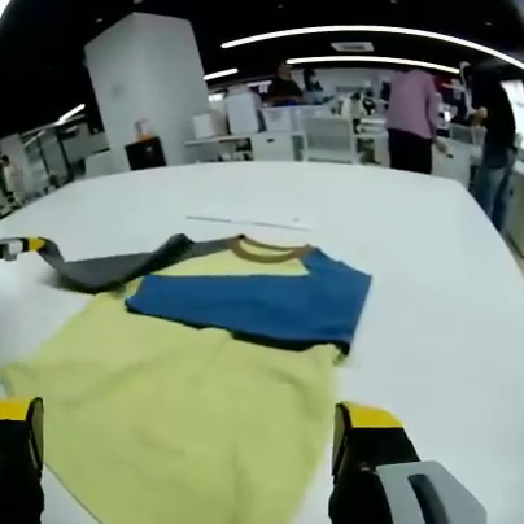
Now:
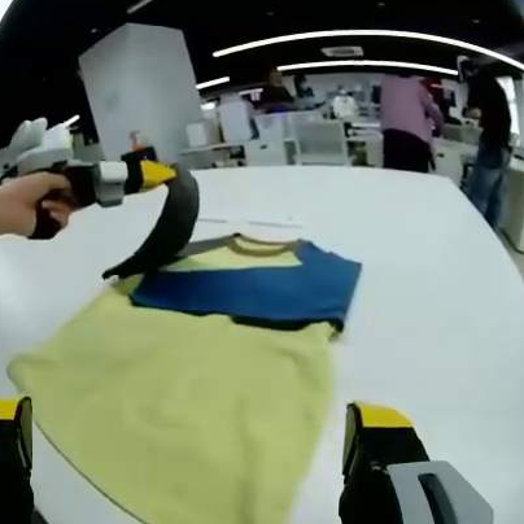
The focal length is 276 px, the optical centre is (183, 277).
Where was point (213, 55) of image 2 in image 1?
[221, 46]
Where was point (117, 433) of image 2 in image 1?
[107, 454]
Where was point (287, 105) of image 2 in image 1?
[295, 99]
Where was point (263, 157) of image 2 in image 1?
[270, 151]
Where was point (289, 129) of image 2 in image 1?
[297, 123]
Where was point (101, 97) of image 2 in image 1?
[107, 87]
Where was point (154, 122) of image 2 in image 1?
[160, 112]
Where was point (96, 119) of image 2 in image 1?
[101, 109]
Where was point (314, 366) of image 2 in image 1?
[316, 393]
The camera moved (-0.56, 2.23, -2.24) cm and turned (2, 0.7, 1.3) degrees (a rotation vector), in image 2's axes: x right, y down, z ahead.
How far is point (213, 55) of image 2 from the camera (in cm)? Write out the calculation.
Same point in image 1: (221, 46)
Lens distortion: too large to triangulate
Depth ~ 412.7 cm
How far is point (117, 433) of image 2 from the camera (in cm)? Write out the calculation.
Same point in image 1: (107, 454)
Lens distortion: too large to triangulate
Depth ~ 21.4 cm
